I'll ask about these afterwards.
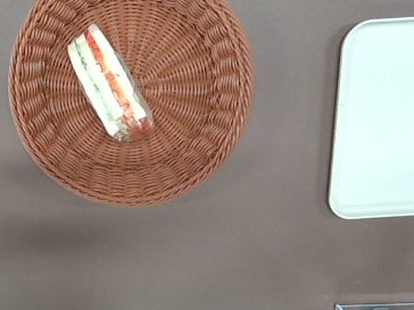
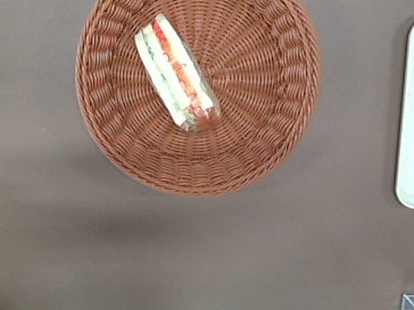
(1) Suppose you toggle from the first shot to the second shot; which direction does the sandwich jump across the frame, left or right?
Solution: right
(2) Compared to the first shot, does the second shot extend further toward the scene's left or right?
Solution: left
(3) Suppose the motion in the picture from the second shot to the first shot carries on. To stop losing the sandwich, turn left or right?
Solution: left
